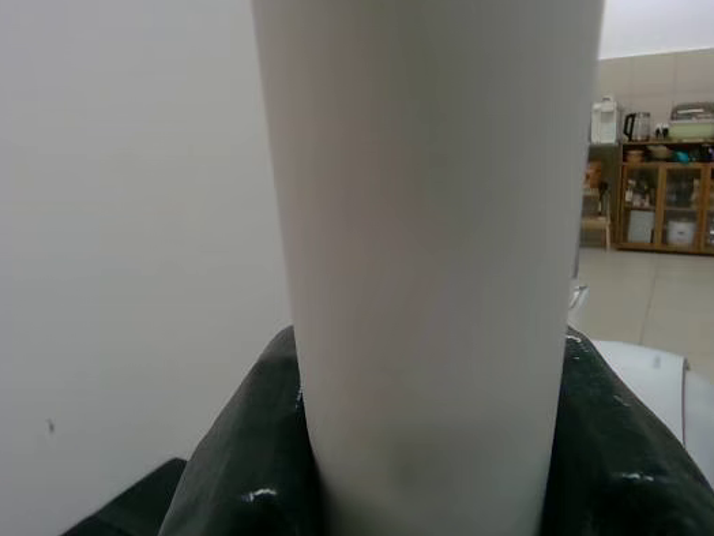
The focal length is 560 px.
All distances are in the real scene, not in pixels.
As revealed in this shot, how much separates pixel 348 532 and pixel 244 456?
0.054ft

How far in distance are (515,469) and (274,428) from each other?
0.03 metres

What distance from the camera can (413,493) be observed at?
60mm

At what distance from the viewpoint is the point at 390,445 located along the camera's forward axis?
0.191 feet

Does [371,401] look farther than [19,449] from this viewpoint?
No

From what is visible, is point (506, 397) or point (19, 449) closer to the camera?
point (506, 397)

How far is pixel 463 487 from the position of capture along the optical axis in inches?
2.35

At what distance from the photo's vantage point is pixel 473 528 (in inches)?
2.44

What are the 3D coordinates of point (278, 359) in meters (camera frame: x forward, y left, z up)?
(0.075, 0.011, -0.012)

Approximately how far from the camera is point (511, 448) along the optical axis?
6.0 cm

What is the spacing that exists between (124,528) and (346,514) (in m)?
0.56

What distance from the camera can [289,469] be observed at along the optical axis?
59 mm

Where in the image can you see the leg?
(431, 239)

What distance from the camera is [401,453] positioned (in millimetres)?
58

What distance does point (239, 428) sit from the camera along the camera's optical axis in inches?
2.50

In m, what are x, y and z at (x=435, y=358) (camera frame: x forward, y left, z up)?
(0.055, -0.008, -0.009)

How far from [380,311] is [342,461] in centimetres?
1.9

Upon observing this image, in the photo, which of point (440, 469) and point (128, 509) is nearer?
point (440, 469)
